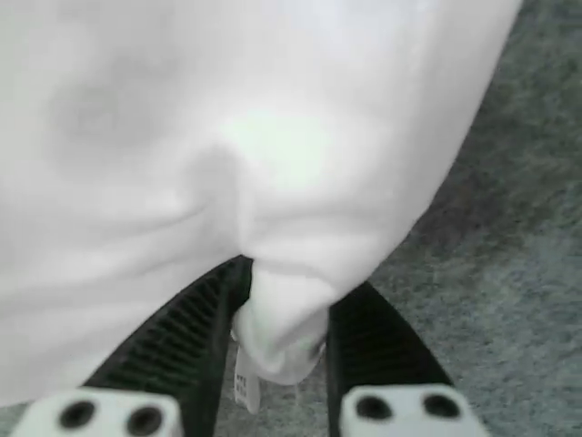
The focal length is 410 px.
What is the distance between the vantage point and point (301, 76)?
0.284 ft

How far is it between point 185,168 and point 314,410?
0.386ft

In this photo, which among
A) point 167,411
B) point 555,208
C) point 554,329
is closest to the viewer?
point 167,411

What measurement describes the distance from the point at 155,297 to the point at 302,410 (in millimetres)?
83

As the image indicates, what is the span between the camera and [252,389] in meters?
0.156

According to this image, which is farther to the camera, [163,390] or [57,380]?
[57,380]

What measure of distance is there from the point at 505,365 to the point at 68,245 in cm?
15.1

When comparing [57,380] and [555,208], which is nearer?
[555,208]

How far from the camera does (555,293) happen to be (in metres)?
0.127

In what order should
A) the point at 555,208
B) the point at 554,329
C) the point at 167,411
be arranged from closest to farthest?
the point at 167,411
the point at 555,208
the point at 554,329

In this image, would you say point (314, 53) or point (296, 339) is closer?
point (314, 53)

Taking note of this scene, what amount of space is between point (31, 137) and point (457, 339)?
13.9cm

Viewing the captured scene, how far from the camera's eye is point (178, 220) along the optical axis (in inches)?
4.29

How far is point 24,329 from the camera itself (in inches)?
5.09

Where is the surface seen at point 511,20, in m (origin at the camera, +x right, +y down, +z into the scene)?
(0.043, -0.037, 0.079)

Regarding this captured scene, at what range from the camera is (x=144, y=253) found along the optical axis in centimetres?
11.4

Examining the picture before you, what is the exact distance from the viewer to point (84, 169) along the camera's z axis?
0.334 ft

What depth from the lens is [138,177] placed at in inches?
4.06

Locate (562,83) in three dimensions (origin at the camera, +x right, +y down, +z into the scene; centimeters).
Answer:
(5.9, -2.8, 8.8)

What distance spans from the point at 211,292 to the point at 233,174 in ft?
0.102

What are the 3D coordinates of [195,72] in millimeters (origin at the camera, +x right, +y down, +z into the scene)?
(-20, -31, 90)

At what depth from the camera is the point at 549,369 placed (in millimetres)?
152
